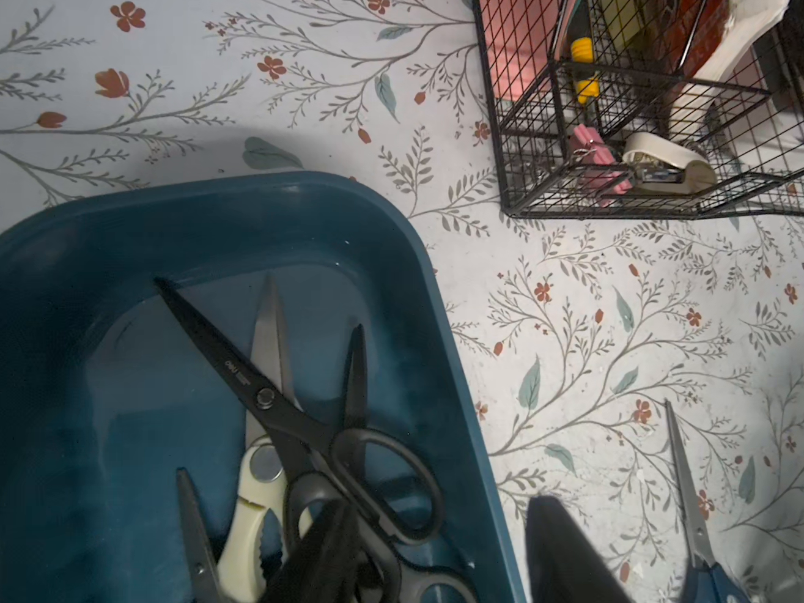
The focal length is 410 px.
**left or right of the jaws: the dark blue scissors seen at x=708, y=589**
right

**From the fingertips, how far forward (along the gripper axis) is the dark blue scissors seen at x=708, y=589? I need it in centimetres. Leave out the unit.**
8.9

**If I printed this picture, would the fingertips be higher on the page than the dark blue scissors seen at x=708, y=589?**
yes

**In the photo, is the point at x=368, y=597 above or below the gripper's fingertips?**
below

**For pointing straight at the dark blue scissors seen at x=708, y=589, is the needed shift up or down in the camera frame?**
down

